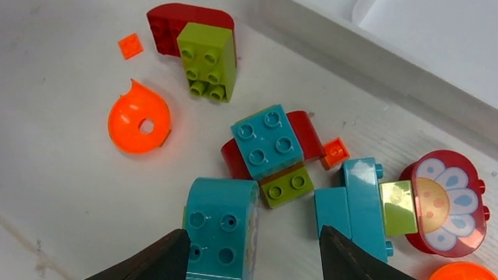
Q: What's the z-distance of the green brick located at x=397, y=194 from the camera? No need to be exact.
A: 20 cm.
Q: Would you mind estimating how wide the green brick located at x=397, y=194 is? No need to be exact.
A: 2 cm.
Q: need width of the yellow-green lego located at x=207, y=49
No need to be exact.
A: 3 cm.
Q: From this vantage point, how far off is the red lego located at x=299, y=119? No need to be exact.
A: 21 cm.
Q: Could you estimate how far the yellow-green lego located at x=207, y=49 is from the camera? No need to be exact.
A: 22 cm.
Q: Okay, and how long is the green brick located at x=397, y=194? No need to be exact.
A: 3 cm.
